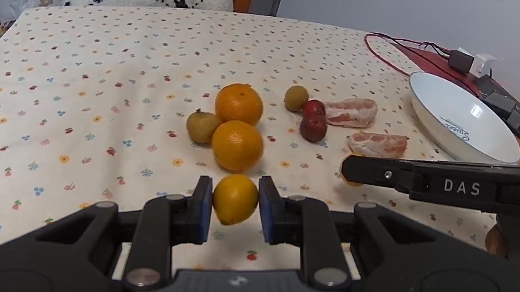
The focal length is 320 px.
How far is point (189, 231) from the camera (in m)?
0.099
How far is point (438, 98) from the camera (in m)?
0.426
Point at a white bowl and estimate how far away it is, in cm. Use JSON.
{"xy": [464, 126], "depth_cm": 39.3}
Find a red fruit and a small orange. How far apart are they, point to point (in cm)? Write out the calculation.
Red fruit: at (314, 128), depth ≈ 28.4 cm
Small orange: at (237, 101), depth ≈ 26.1 cm
Offset in the image plane ≈ 7.3 cm
Depth offset = 28.4 - 26.1 = 2.3 cm
Distance = √(offset in the image plane² + depth offset²) = √(7.3² + 2.3²) = 7.7 cm
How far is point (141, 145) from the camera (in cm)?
23.8
